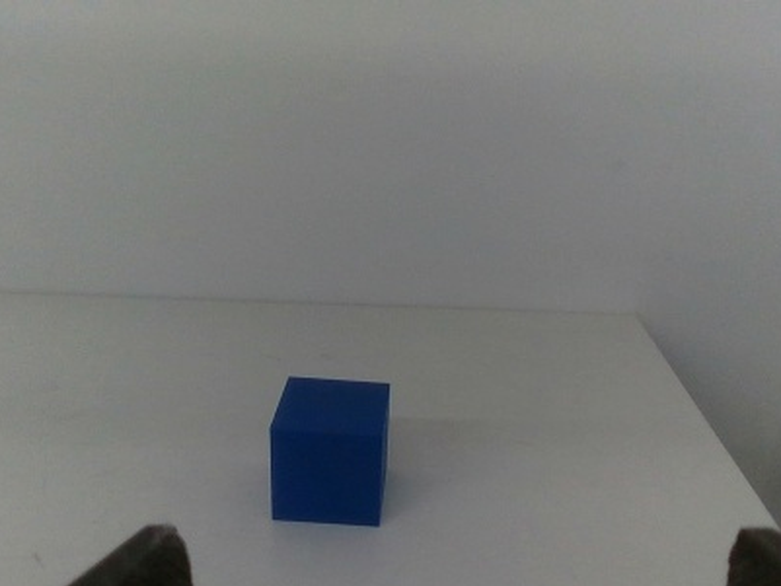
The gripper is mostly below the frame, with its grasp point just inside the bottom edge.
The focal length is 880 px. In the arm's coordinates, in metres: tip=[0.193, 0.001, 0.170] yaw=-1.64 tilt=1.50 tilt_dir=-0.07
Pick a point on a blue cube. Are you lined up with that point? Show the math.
Blue cube: pixel (330, 452)
Spot straight below the gripper: below the picture
Offset right in the picture ≈ -0.035 m
Offset up in the picture ≈ 0.246 m
Picture right, in the arm's axes = (cos(yaw), sin(yaw)) = (cos(-1.64), sin(-1.64)) = (-0.069, -0.998)
Picture up, in the arm's axes = (-sin(yaw), cos(yaw)) = (0.998, -0.069)
Move = offset right × picture right + offset up × picture up = -0.035 × (-0.069, -0.998) + 0.246 × (0.998, -0.069) = (0.248, 0.018) m
Goal = tip + move = (0.193, 0.001) + (0.248, 0.018) = (0.441, 0.019) m
Length of the move = √(0.248² + 0.018²) = 0.249 m
Lined up (within 0.02 m)? 0.249 ≥ 0.02, so no
